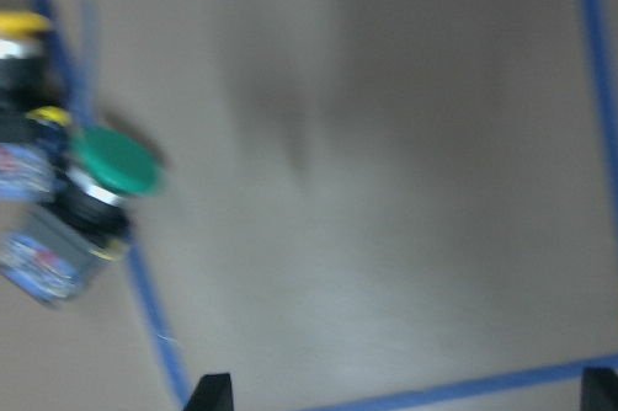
<question>Tell me the along-axis distance from the gripper's tips to the green button. (Unit: millimeters) No need to be exact.</question>
<answer>About 115 mm, forward only.</answer>
<question>up or down in the picture so the gripper points at the green button</question>
<answer>Camera frame says up.</answer>
<question>Is the gripper more to the left than the green button is?</question>
<answer>No</answer>
